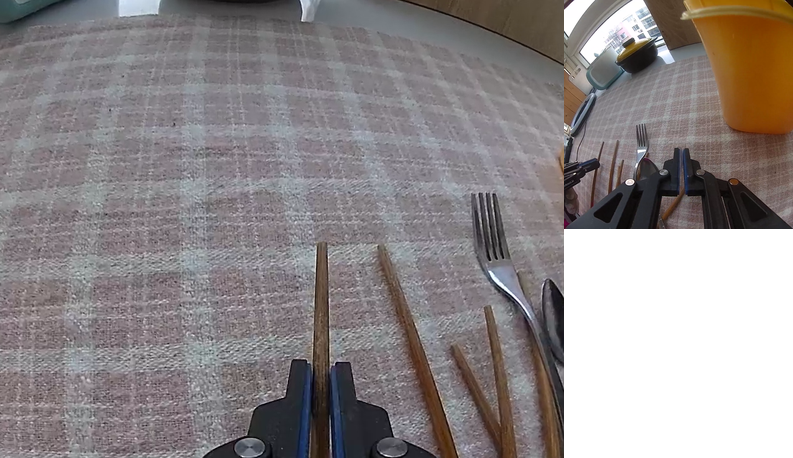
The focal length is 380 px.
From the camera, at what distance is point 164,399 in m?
0.12

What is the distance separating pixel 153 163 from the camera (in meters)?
0.18

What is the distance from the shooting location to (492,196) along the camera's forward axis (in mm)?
215

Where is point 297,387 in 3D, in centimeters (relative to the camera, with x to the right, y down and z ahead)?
(0.4, 4.3, 10.0)

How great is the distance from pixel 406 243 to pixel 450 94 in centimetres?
16.9

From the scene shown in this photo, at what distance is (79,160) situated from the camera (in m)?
0.18

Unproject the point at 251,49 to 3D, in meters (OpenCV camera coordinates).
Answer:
(-0.024, -0.130, 0.256)

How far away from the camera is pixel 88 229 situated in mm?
156

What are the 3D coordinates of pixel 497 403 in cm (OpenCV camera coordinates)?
(10.0, 7.9, 14.4)

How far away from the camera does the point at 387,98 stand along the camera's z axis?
254 mm

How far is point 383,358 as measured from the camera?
0.15m

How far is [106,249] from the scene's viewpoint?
0.15 meters

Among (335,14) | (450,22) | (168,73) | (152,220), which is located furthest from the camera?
(450,22)

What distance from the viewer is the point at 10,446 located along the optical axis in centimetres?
10.0

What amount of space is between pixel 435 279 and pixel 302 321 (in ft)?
0.24

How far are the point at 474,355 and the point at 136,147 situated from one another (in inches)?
7.77

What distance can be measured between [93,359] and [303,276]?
3.68 inches

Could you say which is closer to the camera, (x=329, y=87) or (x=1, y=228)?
(x=1, y=228)

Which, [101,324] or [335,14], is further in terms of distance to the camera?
[335,14]

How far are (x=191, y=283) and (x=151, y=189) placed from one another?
5.3cm

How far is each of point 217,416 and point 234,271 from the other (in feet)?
0.20

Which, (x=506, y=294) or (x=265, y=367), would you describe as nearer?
(x=265, y=367)

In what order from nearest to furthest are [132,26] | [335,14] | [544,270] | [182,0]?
[544,270] → [132,26] → [182,0] → [335,14]
